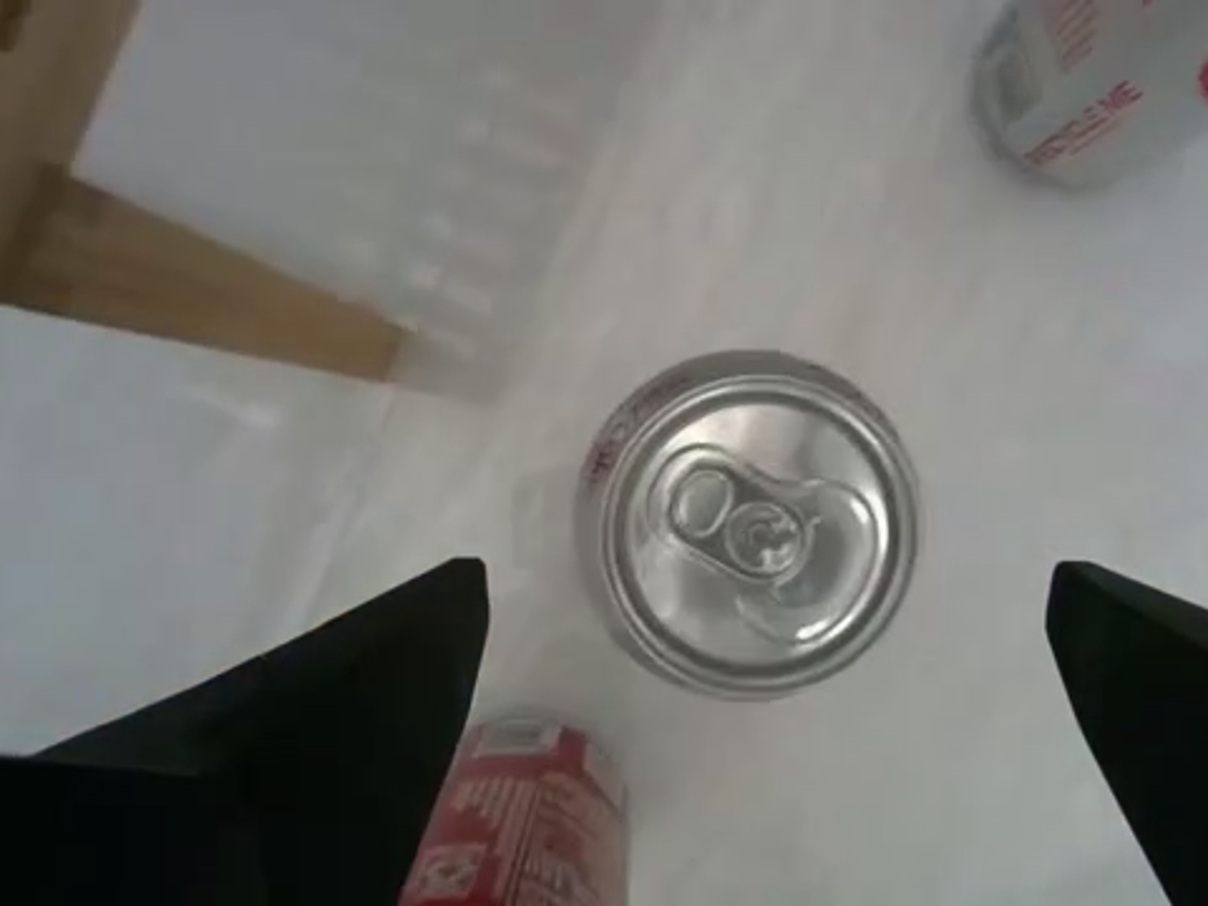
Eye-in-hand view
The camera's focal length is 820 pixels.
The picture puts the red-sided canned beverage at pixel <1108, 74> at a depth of 19.4 cm.
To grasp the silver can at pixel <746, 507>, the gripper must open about 10.6 cm.
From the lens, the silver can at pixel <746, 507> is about 25.4 cm away.
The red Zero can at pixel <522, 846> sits 17.8 cm from the camera.
